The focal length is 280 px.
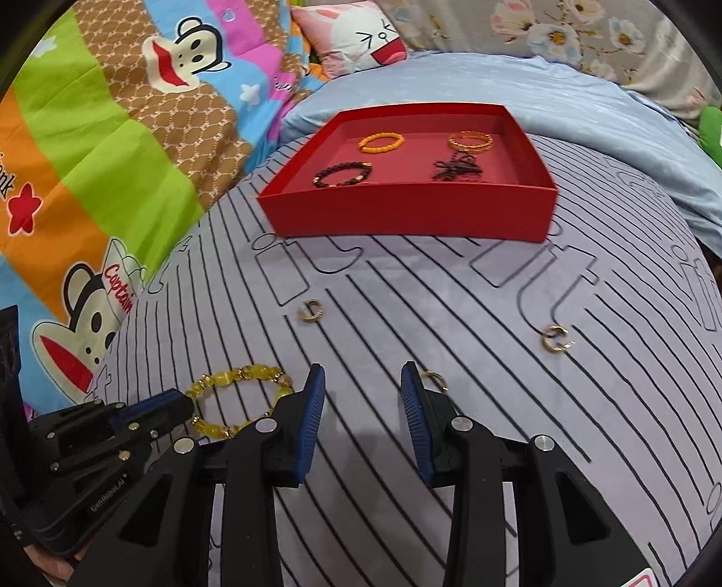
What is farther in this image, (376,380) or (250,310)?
(250,310)

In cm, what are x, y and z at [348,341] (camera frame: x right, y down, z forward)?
(-0.9, 2.4, 17.7)

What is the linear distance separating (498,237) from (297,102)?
0.566 metres

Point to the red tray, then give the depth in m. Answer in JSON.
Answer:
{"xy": [406, 216], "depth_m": 0.202}

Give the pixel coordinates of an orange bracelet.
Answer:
[380, 142]

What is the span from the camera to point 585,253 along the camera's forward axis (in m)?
0.169

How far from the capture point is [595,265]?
0.528 ft

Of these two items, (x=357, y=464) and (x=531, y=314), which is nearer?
(x=357, y=464)

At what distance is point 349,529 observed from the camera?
0.359 feet

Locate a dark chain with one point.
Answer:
(456, 170)

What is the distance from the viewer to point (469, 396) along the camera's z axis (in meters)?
0.139

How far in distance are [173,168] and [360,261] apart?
34.6 centimetres

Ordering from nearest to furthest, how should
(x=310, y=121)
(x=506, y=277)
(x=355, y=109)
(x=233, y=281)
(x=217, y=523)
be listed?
(x=217, y=523) < (x=506, y=277) < (x=233, y=281) < (x=355, y=109) < (x=310, y=121)

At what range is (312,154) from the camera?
0.972 feet

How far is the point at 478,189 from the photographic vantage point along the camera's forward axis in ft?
0.540

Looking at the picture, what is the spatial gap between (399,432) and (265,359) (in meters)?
0.103

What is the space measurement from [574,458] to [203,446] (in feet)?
0.559

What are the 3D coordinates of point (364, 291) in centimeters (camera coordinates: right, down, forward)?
(0.2, -0.9, 19.7)

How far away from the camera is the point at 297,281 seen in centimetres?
21.7

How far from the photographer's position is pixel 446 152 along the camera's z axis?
0.964 ft

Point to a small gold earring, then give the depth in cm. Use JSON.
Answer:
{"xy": [435, 377], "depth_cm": 15.0}

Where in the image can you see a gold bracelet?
(469, 141)

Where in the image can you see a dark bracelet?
[342, 174]
